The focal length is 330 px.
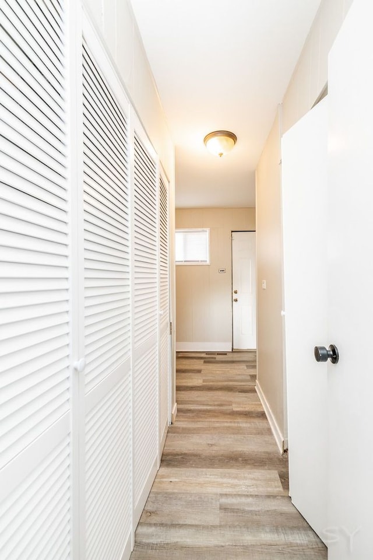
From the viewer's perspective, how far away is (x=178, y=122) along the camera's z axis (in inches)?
110

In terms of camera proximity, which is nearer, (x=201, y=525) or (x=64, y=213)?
(x=64, y=213)

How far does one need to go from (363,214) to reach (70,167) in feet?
2.51

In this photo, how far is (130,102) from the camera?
153 cm

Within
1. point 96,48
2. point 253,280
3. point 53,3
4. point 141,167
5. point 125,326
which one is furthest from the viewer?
point 253,280

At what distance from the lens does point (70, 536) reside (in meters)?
0.87

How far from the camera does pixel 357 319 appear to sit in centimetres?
90

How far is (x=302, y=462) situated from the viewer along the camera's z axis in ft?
5.44

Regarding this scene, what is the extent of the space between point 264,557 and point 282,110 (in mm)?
2723

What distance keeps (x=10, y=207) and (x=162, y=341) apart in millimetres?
1988

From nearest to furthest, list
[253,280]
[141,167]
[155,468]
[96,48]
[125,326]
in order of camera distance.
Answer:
[96,48], [125,326], [141,167], [155,468], [253,280]

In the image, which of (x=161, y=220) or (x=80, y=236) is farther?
(x=161, y=220)

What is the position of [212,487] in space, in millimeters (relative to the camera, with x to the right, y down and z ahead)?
(156, 1252, 2008)

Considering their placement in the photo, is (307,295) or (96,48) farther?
(307,295)

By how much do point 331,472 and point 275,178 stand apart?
2183mm

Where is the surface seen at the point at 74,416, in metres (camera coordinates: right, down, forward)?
(-0.30, 0.37, 0.90)

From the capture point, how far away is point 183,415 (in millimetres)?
3100

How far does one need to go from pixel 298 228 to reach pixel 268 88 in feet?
4.09

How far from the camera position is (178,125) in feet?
9.36

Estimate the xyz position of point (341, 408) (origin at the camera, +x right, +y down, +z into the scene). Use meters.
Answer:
(0.47, 0.39, 1.02)

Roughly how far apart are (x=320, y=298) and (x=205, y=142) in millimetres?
2185

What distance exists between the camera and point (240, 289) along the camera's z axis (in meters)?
5.96

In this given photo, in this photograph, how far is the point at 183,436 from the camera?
2695 millimetres
